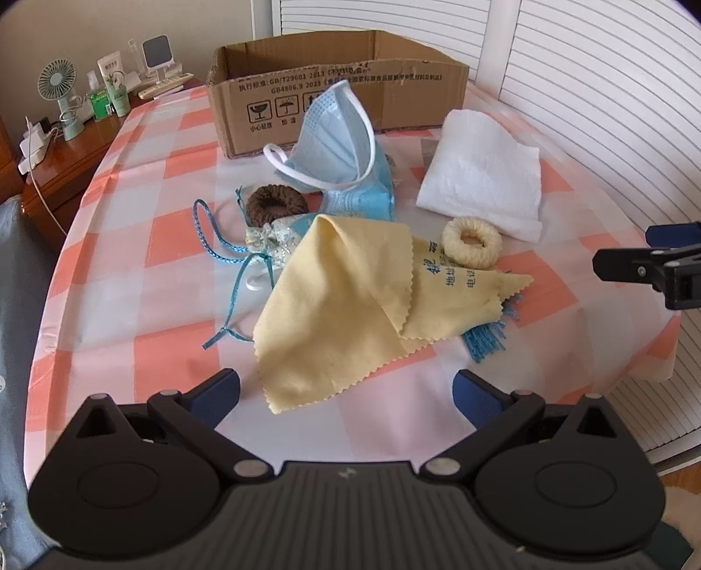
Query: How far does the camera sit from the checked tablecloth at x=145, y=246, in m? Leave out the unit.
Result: 0.213
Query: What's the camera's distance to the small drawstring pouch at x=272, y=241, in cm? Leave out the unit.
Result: 18.5
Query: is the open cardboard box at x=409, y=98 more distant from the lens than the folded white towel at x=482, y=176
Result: Yep.
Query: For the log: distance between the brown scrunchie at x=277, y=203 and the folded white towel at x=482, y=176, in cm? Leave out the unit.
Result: 15.7
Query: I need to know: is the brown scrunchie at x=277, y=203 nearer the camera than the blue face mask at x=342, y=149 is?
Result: Nope.
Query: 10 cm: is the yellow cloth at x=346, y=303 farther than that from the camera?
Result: Yep.
